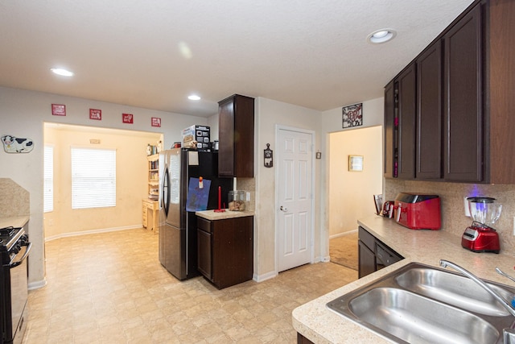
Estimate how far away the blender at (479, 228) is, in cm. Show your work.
Opposite edges: (481, 196), (481, 252)
Real size ~ 38.4 cm
Size in pixels = 252 - 196 = 56 px
Focal length ~ 250 px
Distance from the camera = focal length * real size / size in pixels = 250 * 38.4 / 56 = 171.4 cm
